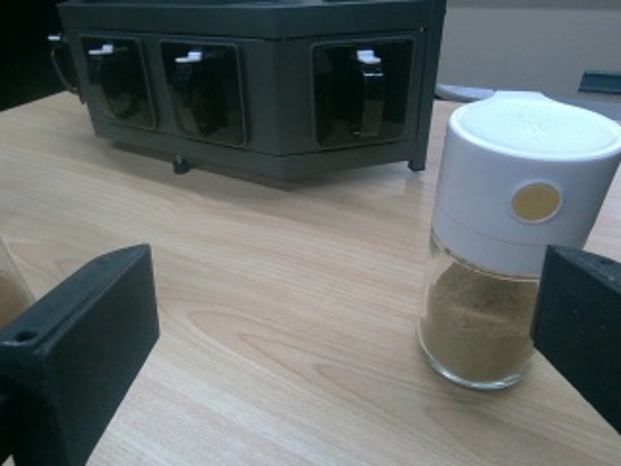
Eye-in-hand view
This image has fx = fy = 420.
What's the range from the camera to the surface at column 181, row 276? [metres] Round it. Answer in a sentence.
Answer: The surface at column 181, row 276 appears at a camera distance of 0.29 m.
What's the range from the camera to the surface at column 356, row 406? [metres] Round it. Answer in a sentence.
Answer: The surface at column 356, row 406 appears at a camera distance of 0.21 m.
What's the range from the camera to the surface at column 468, row 416? [metres] Round it. Answer in a sentence.
Answer: The surface at column 468, row 416 appears at a camera distance of 0.20 m.
What's the range from the camera to the surface at column 348, row 185? [metres] Round it. Answer in a sentence.
Answer: The surface at column 348, row 185 appears at a camera distance of 0.41 m.
What's the range from the camera to the surface at column 336, row 164? [metres] Round it. Answer in a sentence.
Answer: The surface at column 336, row 164 appears at a camera distance of 0.38 m.
What's the range from the camera to the surface at column 101, row 286? [metres] Round it. Answer in a sentence.
Answer: The surface at column 101, row 286 appears at a camera distance of 0.07 m.
Depth of the surface at column 202, row 123 from the viewer? [metres] Round it. Answer in a sentence.
Answer: The surface at column 202, row 123 sits 0.37 m from the camera.
